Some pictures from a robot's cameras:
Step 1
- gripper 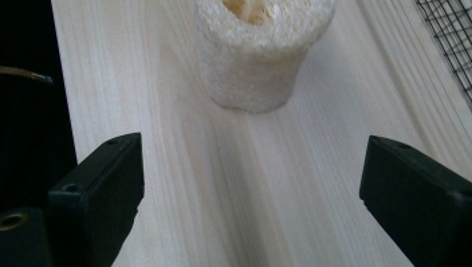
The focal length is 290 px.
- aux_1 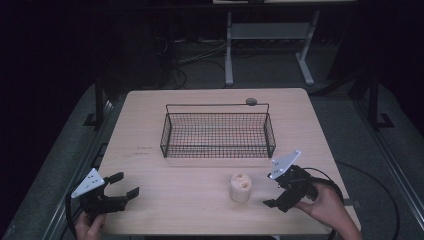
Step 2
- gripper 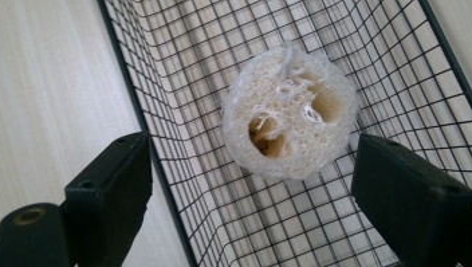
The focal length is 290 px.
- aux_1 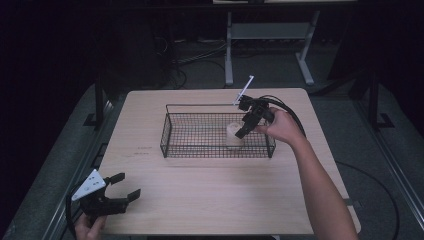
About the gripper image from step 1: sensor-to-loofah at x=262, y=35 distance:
4 inches
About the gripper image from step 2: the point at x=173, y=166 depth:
9 inches
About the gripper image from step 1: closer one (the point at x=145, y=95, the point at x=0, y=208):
The point at x=145, y=95
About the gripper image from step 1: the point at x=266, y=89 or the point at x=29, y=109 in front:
The point at x=266, y=89
